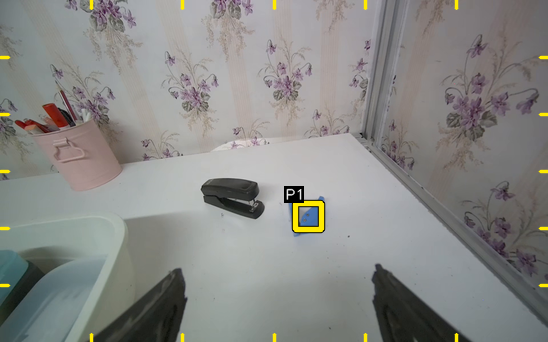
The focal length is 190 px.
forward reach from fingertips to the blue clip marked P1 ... 138 mm
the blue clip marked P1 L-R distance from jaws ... right by 42 mm
